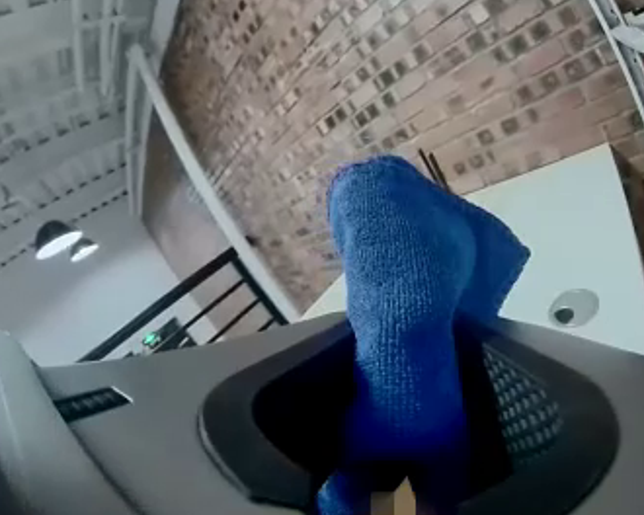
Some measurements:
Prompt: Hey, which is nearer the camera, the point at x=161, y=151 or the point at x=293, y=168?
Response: The point at x=293, y=168

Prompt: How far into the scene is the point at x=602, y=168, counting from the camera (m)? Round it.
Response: 0.4 m

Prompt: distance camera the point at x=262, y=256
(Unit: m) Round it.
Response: 2.4 m

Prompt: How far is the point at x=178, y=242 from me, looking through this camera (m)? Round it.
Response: 4.4 m

